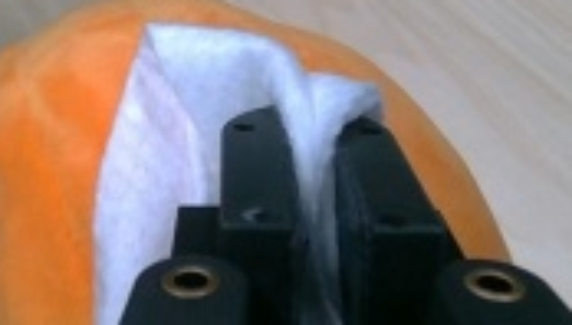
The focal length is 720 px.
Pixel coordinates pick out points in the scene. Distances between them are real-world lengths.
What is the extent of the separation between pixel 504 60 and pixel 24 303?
234mm

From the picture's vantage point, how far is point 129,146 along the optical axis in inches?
4.18

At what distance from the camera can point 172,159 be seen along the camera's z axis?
10.7cm

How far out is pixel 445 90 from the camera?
11.07 inches

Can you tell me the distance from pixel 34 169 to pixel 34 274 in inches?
0.67

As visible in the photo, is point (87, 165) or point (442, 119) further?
point (442, 119)

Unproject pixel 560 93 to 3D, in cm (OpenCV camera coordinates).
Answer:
(10.3, -2.7, 27.9)

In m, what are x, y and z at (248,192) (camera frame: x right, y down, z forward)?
(-0.004, 0.003, 0.080)

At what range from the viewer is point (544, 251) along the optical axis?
23.9 centimetres

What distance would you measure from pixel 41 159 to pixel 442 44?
219 mm

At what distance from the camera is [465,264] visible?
75mm

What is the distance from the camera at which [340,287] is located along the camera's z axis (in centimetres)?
8.8

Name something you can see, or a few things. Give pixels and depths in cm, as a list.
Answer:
- white wipe [192,116]: 11.2 cm
- ball [27,149]: 11.1 cm

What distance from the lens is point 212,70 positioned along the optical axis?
11.3cm

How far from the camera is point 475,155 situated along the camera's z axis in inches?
10.32

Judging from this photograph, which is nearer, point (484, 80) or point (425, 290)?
point (425, 290)

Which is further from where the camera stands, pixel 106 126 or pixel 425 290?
pixel 106 126

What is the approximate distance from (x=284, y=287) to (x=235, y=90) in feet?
0.145
